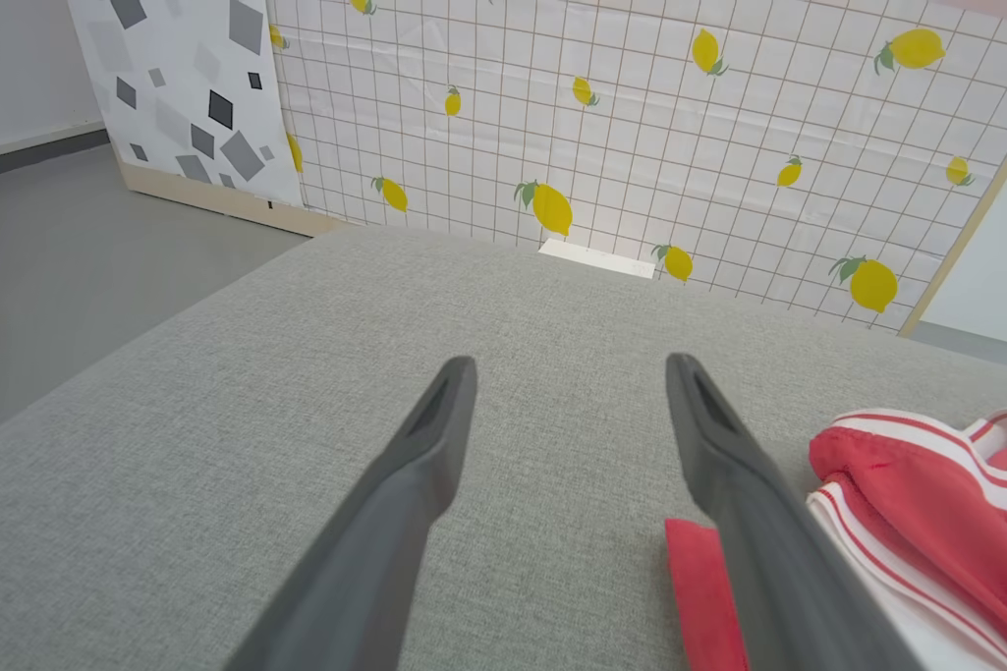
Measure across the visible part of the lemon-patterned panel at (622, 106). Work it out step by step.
Real span ≈ 120.3 cm
Opposite edges: (283, 37), (989, 182)
Apparent span = √((989 − 283)² + (182 − 37)²) = 721 px
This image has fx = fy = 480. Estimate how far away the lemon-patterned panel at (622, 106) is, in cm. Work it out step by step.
Depth = focal length × real span ÷ apparent span = 480 × 120.3 ÷ 721 = 80.1 cm
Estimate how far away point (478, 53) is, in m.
0.787
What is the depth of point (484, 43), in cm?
77.6
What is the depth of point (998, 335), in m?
0.975
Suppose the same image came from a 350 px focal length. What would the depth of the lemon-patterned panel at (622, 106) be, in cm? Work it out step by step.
Depth = focal length × real span ÷ apparent span = 350 × 120.3 ÷ 721 = 58.4 cm
